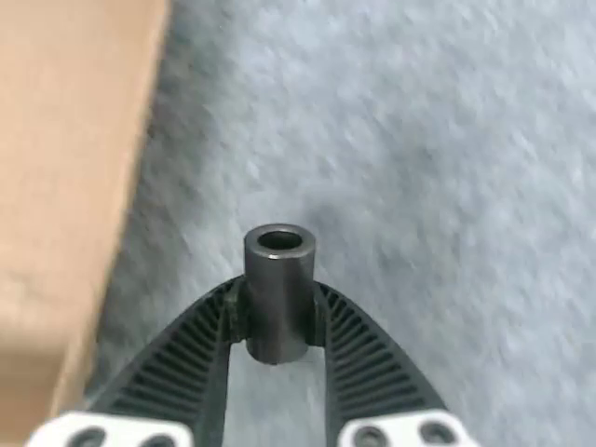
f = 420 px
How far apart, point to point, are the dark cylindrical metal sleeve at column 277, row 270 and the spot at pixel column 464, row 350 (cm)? Approximately 10.5 cm.
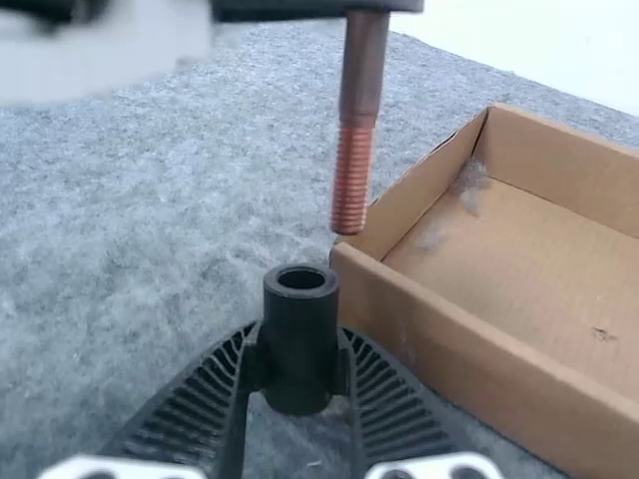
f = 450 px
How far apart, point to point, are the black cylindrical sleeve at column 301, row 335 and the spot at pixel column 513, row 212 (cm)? Approximately 17.3 cm.
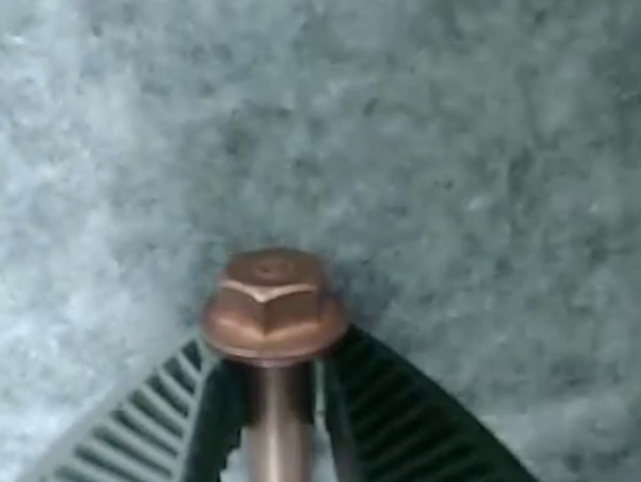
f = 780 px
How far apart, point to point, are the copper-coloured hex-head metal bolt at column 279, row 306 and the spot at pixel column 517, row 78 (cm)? Approximately 4.6 cm.
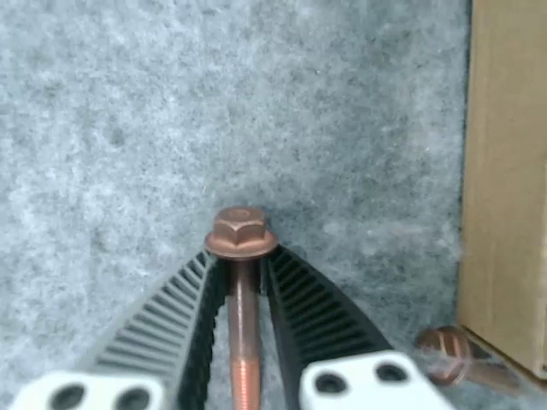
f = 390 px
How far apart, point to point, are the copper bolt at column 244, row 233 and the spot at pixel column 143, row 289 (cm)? Approximately 4.5 cm.
